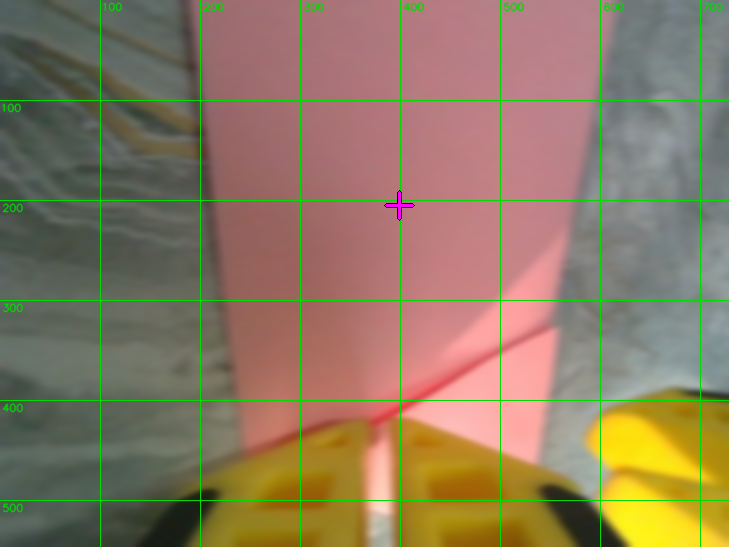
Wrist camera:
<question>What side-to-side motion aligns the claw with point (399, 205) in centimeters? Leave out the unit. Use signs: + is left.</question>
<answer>-0.4</answer>
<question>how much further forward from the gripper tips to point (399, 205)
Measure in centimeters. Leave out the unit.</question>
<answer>1.5</answer>
